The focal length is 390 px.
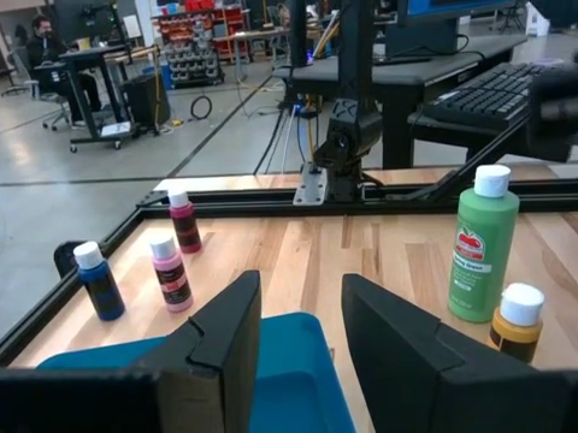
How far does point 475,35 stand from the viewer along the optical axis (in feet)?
3.85

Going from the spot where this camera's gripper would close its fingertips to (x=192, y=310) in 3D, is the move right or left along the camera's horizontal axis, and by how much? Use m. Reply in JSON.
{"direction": "left", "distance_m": 0.123}

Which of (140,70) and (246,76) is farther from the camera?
(246,76)

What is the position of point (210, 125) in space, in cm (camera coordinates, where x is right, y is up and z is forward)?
(-87.5, 100.1, 426.1)

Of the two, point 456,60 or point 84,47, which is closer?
point 456,60

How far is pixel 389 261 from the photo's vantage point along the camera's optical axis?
52.4 centimetres

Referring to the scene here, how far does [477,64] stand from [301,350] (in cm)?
87.9

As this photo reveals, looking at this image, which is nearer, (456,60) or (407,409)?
(407,409)

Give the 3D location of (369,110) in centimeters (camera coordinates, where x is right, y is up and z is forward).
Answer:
(11.4, 15.3, 56.9)

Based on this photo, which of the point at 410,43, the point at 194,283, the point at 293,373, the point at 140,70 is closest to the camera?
the point at 293,373

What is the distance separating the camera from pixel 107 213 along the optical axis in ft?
8.82

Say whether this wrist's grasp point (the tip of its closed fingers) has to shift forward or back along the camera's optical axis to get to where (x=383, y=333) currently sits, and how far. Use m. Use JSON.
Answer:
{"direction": "back", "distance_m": 0.032}

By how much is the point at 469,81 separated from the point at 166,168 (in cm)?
279.9

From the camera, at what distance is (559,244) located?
20.44 inches

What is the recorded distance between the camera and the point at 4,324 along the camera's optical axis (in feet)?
5.85

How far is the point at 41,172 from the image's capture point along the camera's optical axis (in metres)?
3.56

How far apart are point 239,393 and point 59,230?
9.584 ft

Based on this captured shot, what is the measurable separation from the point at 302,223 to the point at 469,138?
393 millimetres

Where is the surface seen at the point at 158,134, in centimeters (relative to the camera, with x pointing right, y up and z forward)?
(-145.5, 91.5, 425.1)

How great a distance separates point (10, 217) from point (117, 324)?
3016 millimetres

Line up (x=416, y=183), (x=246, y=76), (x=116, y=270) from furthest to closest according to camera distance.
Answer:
(x=246, y=76) → (x=416, y=183) → (x=116, y=270)

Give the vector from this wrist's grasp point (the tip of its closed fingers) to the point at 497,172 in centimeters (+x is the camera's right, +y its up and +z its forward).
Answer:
(18.1, 5.9, 24.5)

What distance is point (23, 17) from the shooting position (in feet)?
16.38

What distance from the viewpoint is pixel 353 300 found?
0.10 meters

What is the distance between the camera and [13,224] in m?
2.68

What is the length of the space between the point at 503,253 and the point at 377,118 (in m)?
0.28

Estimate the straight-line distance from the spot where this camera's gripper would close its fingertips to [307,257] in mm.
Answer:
440
